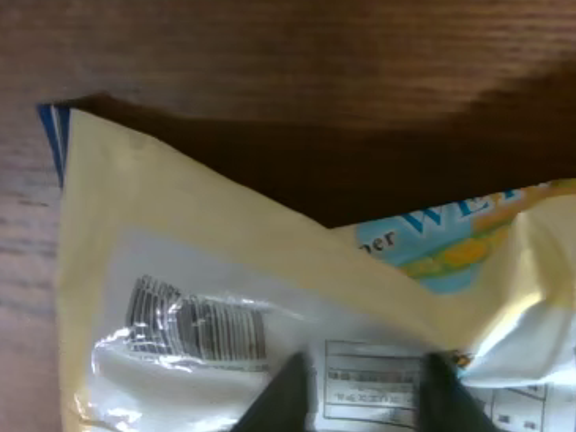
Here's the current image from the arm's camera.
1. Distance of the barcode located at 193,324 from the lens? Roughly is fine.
96 mm.
